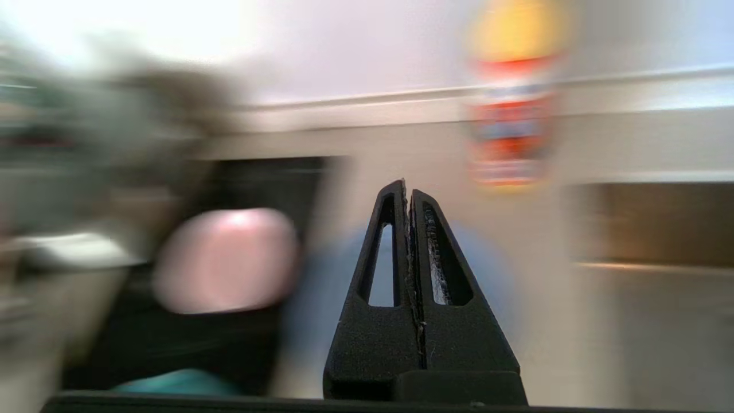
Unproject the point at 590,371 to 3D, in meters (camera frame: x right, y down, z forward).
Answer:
(0.194, 0.139, 0.321)

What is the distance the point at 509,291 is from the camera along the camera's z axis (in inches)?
14.64

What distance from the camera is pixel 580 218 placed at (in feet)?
1.29

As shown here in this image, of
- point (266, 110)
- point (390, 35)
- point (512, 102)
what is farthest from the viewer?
point (266, 110)

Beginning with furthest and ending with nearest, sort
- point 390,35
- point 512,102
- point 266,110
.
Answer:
point 266,110
point 390,35
point 512,102

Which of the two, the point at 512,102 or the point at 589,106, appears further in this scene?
the point at 589,106

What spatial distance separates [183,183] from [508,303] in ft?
1.51

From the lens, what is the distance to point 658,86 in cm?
40.9

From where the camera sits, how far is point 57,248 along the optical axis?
0.48 metres

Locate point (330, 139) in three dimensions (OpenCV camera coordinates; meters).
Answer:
(-0.053, -0.105, 0.537)

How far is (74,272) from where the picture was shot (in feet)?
1.66

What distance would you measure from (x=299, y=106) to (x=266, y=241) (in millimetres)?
210

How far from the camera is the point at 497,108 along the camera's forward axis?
31.9cm

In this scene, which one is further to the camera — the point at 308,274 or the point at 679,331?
the point at 308,274

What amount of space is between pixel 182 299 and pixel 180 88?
303mm

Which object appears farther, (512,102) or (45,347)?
(45,347)

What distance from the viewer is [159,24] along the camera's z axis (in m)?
0.45

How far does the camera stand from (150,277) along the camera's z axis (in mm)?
475

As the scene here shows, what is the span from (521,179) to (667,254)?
0.504ft

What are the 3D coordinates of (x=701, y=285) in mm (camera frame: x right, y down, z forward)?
(305, 67, 337)

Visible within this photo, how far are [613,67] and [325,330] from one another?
0.42 meters

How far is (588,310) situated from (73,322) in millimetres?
589

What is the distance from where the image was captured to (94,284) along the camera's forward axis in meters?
0.49
